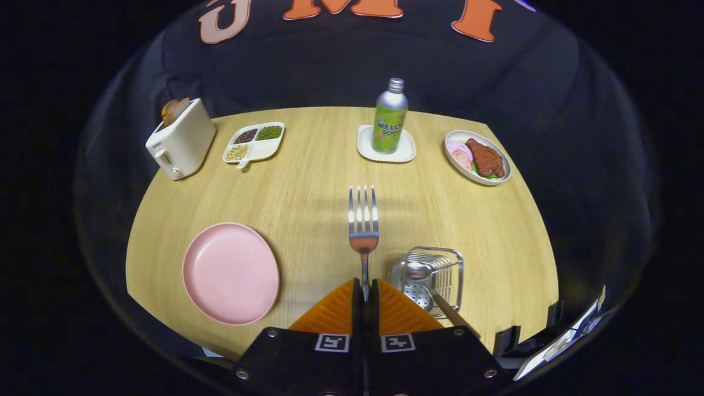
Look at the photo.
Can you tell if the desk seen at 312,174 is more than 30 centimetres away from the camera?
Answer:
yep
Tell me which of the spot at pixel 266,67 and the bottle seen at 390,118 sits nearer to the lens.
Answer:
the bottle seen at 390,118
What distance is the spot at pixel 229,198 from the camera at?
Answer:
about 38.7 centimetres
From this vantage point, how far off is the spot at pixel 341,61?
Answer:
about 48.8 centimetres
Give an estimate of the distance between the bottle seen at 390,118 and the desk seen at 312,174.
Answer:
about 20.8 centimetres
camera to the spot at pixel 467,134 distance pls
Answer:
about 46.6 centimetres
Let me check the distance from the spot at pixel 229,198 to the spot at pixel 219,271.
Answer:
about 18.6 centimetres
